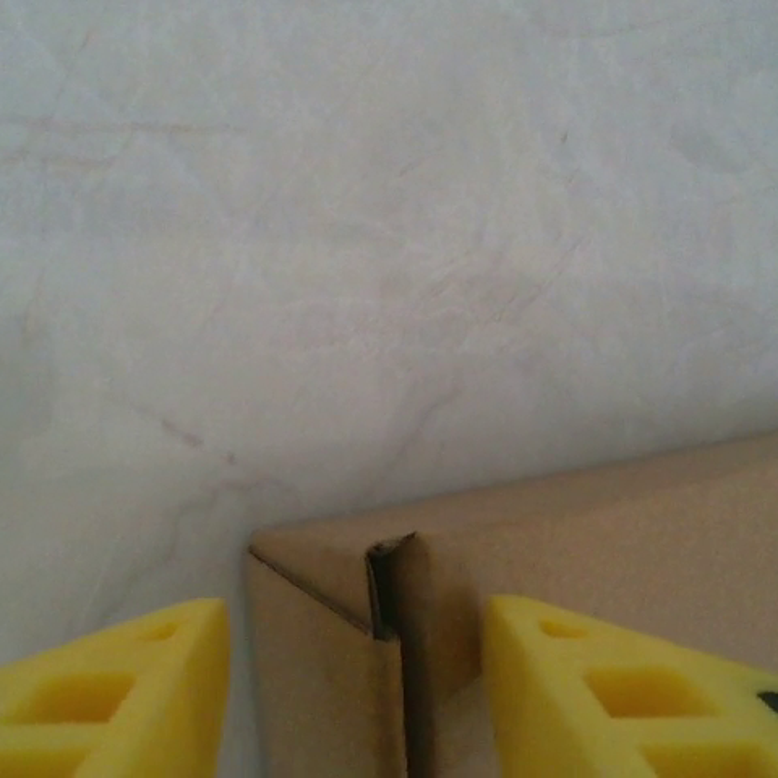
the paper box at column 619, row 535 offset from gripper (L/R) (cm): right: 4.7
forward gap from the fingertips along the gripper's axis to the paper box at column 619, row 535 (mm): 21
